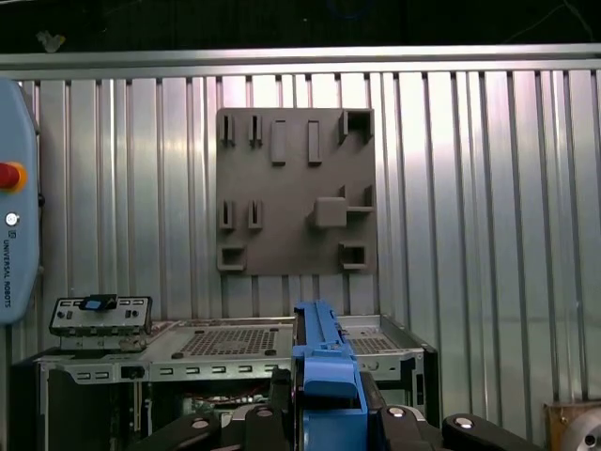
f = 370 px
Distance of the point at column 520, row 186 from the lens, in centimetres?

roughly 50.4 cm

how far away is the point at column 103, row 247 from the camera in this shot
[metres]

roughly 0.479 m

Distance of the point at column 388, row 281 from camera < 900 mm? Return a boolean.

true

